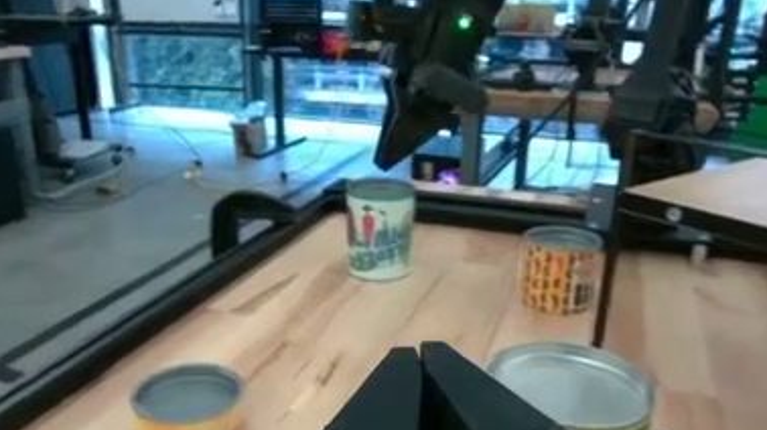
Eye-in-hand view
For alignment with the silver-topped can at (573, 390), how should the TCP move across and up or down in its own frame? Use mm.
It's 78 mm right and 87 mm down.
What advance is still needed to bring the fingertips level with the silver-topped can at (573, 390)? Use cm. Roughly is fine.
The silver-topped can at (573, 390) is 14 cm ahead.
